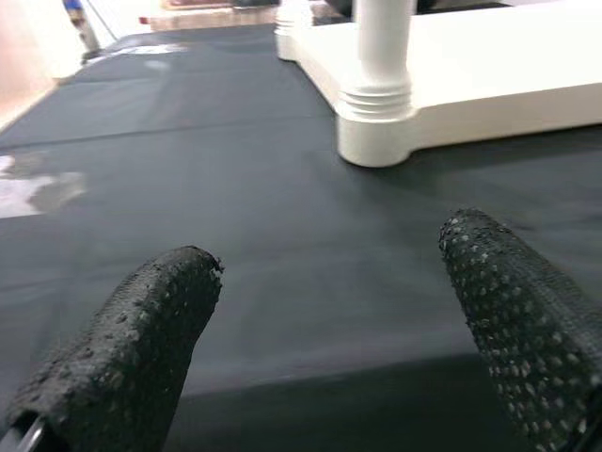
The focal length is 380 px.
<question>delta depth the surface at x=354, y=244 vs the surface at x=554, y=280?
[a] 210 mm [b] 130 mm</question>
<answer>[b] 130 mm</answer>
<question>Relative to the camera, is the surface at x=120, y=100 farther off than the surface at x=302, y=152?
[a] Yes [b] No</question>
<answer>[a] Yes</answer>
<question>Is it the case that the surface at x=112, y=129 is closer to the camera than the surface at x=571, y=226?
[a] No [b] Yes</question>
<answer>[a] No</answer>
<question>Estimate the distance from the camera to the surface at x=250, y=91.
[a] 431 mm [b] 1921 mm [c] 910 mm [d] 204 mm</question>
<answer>[a] 431 mm</answer>
